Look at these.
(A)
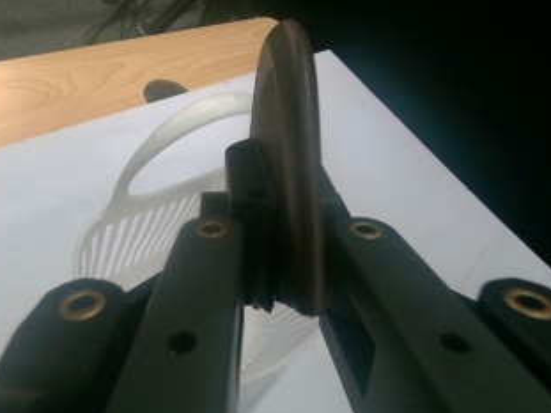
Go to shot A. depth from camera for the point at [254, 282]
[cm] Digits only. 8.9
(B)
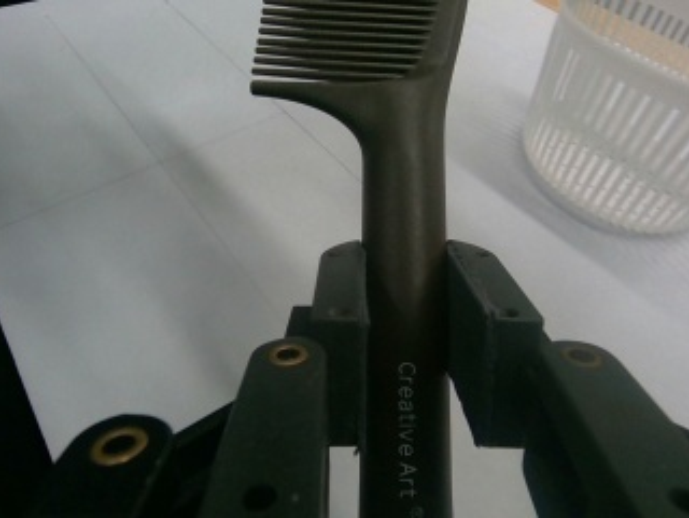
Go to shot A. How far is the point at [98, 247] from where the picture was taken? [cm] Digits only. 17.5
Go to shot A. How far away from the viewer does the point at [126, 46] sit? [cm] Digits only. 37.8
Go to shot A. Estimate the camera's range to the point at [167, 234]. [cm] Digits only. 22.6
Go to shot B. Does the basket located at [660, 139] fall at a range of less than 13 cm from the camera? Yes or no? no
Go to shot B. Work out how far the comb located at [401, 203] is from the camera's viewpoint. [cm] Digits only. 8.9
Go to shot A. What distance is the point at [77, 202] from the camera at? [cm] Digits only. 24.8
